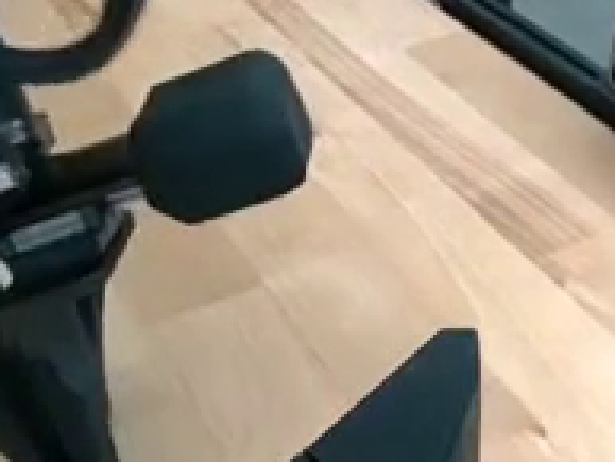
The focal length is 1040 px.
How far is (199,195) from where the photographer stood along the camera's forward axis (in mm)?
272

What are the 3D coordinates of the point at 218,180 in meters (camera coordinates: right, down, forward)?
(-0.021, -0.013, 0.269)

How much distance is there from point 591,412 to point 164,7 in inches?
14.14

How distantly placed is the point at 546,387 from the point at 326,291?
0.299ft

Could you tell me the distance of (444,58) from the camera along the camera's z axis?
1.740 ft

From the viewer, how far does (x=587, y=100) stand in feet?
1.615

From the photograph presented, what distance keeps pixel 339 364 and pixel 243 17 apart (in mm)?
280

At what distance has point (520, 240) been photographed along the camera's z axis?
1.328 ft

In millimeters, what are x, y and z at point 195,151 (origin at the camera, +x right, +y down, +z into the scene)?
(-27, -20, 266)

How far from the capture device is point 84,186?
28.1cm

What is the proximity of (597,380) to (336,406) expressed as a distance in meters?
0.088

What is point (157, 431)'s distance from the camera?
0.338m

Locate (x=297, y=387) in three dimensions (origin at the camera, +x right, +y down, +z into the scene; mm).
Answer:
(-2, 52, 349)

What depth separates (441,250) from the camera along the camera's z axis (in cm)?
40.3

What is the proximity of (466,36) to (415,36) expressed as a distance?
28 mm

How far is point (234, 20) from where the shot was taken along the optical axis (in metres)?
0.575

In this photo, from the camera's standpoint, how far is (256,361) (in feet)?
1.181
